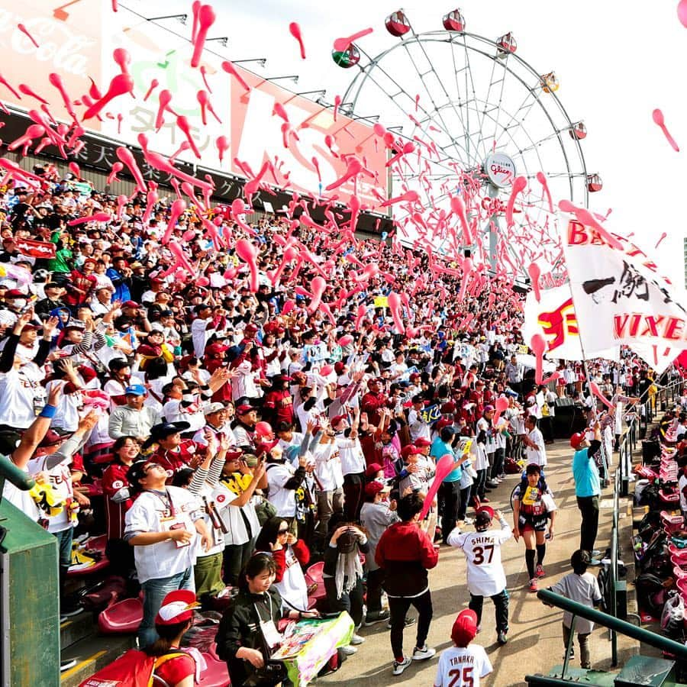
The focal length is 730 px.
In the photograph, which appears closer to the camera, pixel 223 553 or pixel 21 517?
pixel 21 517

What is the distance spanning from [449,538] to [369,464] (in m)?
2.73

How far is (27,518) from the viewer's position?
6.19 feet

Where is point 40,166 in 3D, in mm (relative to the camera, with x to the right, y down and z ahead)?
(-6837, -3992, 16594)

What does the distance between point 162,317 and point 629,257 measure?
6.08 m

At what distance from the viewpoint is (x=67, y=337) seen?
685 cm

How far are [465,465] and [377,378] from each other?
1859 millimetres

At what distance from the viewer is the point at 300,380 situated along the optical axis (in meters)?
8.90

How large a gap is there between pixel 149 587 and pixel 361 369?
20.9 feet

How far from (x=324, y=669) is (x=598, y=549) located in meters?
4.37

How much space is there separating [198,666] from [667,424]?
12.4m

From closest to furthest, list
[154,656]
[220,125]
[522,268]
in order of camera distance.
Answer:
[154,656] → [220,125] → [522,268]

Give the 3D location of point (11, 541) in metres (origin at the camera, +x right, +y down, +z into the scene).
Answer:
(-0.80, 0.48, 1.77)

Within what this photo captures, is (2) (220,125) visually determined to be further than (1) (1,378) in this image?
Yes

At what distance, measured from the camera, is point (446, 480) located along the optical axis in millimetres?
8039

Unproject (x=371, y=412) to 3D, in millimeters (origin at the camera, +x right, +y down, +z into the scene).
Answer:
(336, 834, 8867)

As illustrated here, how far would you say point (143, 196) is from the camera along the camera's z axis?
19.2 metres

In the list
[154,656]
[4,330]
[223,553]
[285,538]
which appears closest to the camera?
[154,656]

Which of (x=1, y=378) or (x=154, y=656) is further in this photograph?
(x=1, y=378)

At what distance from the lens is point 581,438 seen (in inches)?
321

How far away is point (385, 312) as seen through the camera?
17.5m

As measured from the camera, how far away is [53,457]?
4.60 metres

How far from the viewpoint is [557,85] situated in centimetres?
3388
